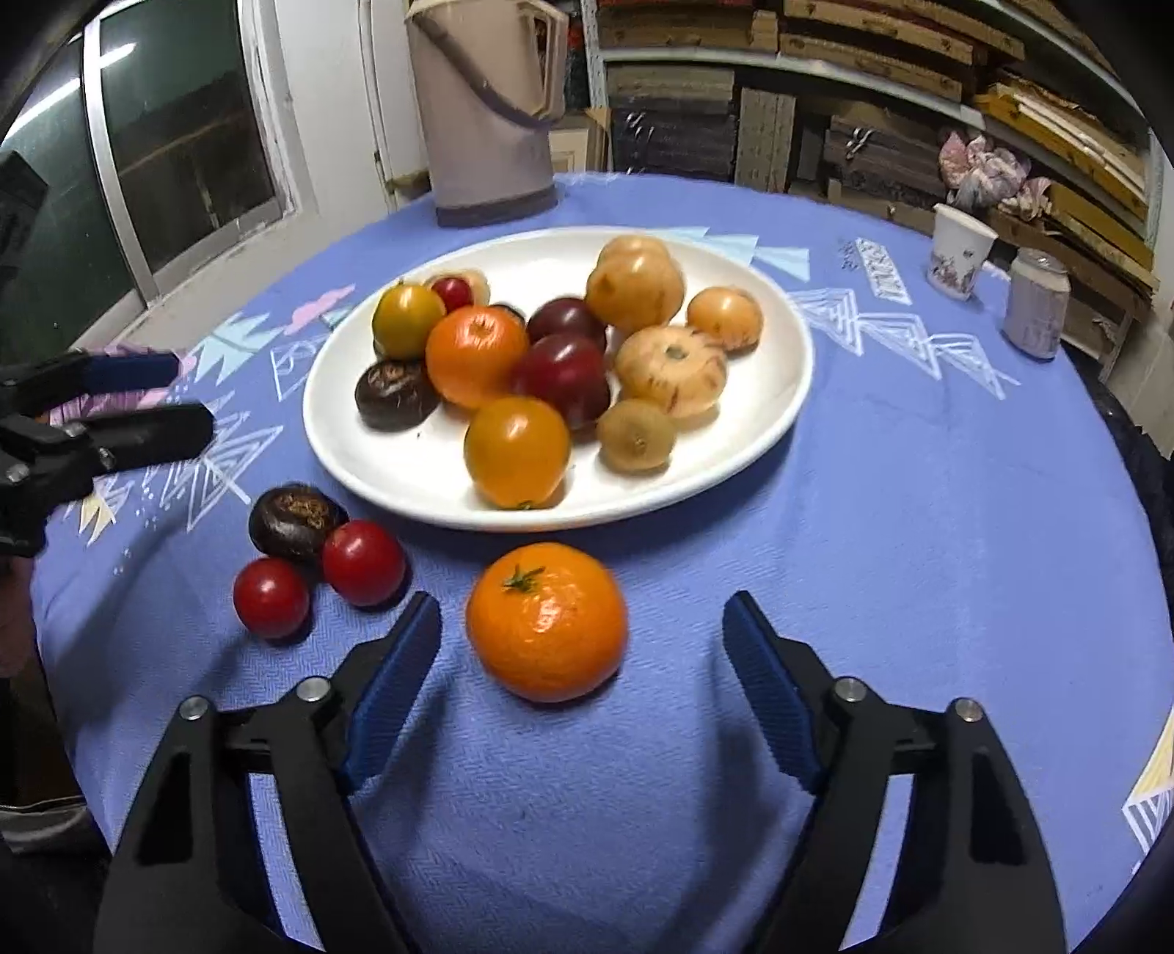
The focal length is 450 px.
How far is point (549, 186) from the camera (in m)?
0.464
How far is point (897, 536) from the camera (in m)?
0.152
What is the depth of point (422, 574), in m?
0.160
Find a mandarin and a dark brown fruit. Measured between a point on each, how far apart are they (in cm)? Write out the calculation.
Mandarin: at (547, 621), depth ≈ 10.8 cm
Dark brown fruit: at (294, 519), depth ≈ 14.5 cm
Offset across the image ≈ 10.1 cm
Depth offset = 14.5 − 10.8 = 3.7 cm
Distance = √(offset across the image² + depth offset²) = √(10.1² + 3.7²) = 10.8 cm
